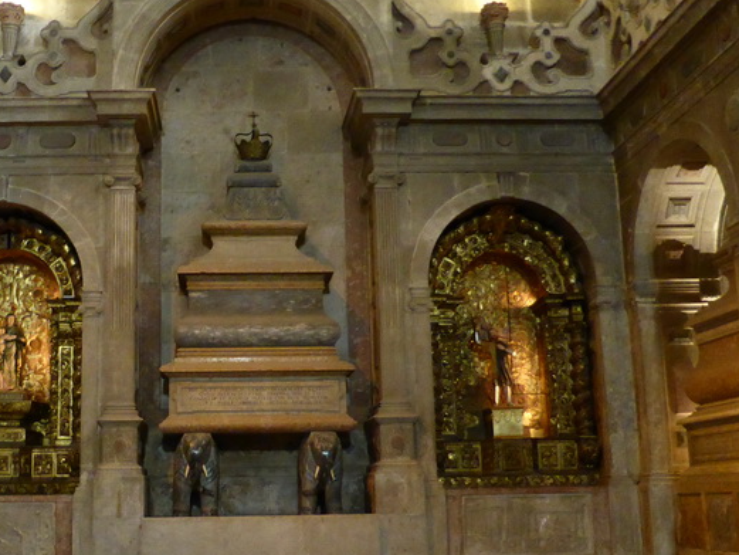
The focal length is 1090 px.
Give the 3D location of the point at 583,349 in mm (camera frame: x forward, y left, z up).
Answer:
(9952, -1889, -647)

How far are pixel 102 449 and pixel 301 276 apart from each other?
88.3 inches

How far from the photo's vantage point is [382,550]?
8814 mm

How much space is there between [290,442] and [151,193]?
2832 millimetres

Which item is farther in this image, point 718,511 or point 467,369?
point 467,369

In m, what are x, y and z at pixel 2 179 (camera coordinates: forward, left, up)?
(9.32, 3.24, 0.87)

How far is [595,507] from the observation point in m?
9.52

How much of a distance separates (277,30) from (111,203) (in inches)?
111

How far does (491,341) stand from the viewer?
10.0 meters

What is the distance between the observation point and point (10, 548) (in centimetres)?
884

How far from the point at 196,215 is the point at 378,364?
7.98 feet

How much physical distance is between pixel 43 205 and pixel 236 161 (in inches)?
82.9

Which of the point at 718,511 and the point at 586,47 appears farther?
the point at 586,47

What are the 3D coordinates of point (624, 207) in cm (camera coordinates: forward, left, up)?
(981, -221, 61)

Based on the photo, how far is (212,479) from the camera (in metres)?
8.85

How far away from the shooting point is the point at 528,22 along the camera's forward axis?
10903 millimetres

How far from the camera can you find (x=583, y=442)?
385 inches

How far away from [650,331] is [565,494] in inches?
61.5

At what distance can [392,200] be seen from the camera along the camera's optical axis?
31.8ft

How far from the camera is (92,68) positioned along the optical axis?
9.66m
